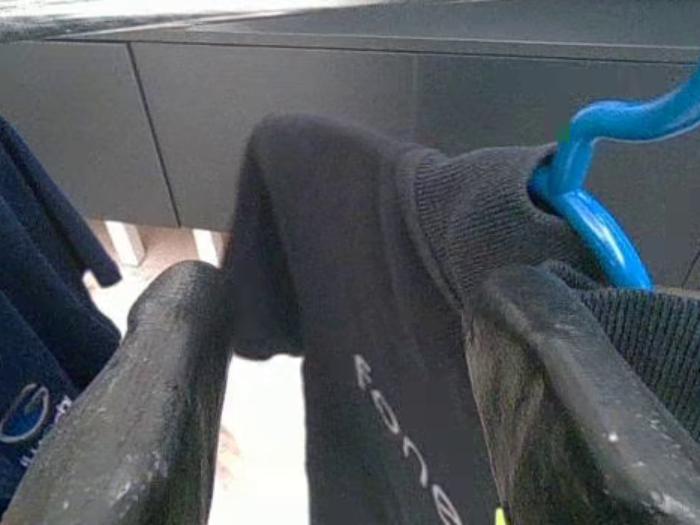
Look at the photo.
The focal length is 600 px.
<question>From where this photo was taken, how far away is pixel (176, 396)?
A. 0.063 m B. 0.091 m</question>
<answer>A</answer>
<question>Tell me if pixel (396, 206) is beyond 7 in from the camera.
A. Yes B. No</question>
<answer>B</answer>
